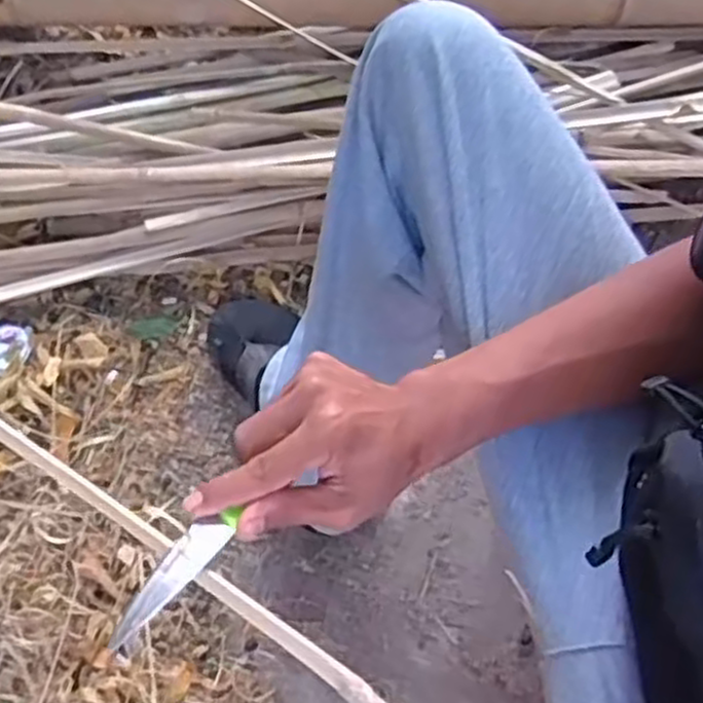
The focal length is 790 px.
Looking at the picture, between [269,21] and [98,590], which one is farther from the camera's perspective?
[269,21]

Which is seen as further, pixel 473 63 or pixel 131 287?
pixel 131 287

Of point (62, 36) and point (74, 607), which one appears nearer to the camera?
point (74, 607)

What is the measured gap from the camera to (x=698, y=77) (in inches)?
37.89

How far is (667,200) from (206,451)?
0.596 meters

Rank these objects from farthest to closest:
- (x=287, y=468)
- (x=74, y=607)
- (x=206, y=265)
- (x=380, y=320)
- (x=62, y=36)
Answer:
(x=62, y=36) → (x=206, y=265) → (x=74, y=607) → (x=380, y=320) → (x=287, y=468)

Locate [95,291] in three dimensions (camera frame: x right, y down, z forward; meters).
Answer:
(-0.286, -0.068, 0.874)

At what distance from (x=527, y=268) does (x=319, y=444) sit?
20.0cm

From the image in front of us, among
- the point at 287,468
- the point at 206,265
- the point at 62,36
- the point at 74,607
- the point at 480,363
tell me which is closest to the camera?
the point at 287,468

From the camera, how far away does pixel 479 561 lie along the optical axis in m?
0.809

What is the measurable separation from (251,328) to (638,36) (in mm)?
617

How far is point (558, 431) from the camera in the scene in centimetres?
49.8

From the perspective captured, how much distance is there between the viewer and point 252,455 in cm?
44.1

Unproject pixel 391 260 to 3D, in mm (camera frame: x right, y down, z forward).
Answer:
(30, -69, 591)

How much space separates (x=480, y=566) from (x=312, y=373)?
441 mm

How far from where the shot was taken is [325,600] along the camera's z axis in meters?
0.796

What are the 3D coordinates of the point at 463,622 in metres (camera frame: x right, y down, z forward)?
(0.108, 0.262, 0.796)

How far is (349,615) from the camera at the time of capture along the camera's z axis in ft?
2.603

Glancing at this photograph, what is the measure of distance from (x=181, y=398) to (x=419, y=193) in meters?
0.405

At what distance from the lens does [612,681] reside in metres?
0.454

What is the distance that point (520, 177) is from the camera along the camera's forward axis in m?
0.537

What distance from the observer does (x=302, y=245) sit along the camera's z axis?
2.932 ft

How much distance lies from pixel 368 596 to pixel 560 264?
1.378 feet
